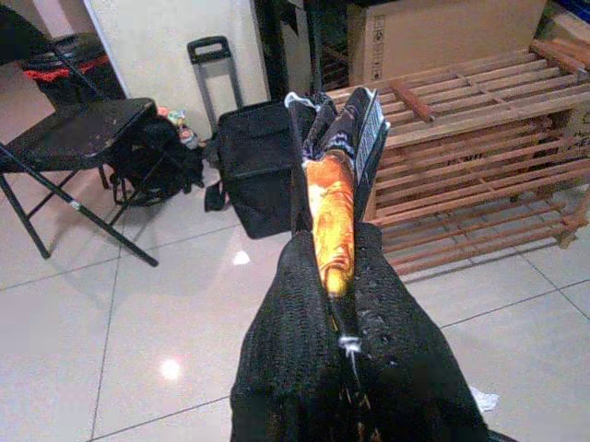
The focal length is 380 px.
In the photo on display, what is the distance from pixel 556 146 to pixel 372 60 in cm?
49.2

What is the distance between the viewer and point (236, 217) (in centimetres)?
124.4

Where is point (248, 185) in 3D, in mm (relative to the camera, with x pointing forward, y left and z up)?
(1026, 136, 89)

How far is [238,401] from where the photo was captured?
0.060 m

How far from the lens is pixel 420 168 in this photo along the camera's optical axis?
0.890m

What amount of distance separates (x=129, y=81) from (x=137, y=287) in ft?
2.628

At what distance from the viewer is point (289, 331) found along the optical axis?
0.206 ft

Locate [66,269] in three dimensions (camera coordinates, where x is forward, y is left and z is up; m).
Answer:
(1.167, 0.733, -0.165)

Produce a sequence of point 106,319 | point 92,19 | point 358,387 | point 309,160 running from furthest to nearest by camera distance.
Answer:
1. point 92,19
2. point 106,319
3. point 309,160
4. point 358,387

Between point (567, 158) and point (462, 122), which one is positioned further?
point (567, 158)

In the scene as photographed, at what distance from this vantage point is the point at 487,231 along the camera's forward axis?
3.345 ft

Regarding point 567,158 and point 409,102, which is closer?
point 409,102

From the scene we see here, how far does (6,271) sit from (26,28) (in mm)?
760

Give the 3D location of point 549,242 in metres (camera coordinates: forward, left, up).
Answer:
(0.968, -0.664, -0.066)

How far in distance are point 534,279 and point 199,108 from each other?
4.238 ft

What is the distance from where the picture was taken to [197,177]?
1408mm

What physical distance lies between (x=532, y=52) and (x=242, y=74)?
38.94 inches

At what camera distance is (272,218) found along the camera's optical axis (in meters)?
1.111

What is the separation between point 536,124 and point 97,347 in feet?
4.097

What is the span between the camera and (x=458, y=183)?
0.852 meters

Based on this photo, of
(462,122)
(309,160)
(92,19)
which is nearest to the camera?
(309,160)

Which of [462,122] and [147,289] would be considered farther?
[147,289]

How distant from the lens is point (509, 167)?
0.837 m
